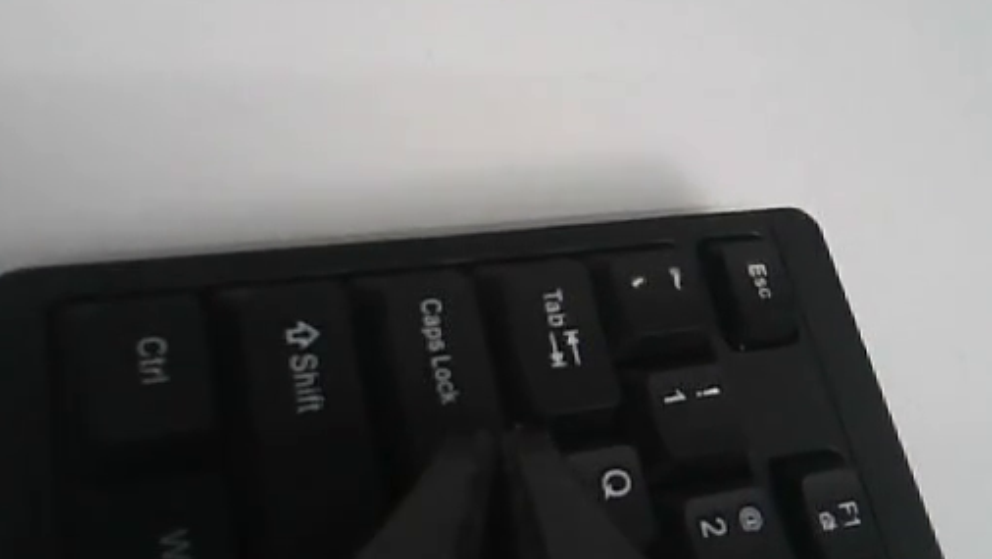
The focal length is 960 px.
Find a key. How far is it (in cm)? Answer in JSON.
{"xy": [134, 352], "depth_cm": 12.2}
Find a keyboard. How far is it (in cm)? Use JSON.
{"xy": [163, 444], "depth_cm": 11.9}
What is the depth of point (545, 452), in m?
0.108
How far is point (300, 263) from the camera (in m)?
0.136
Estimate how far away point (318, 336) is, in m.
0.130
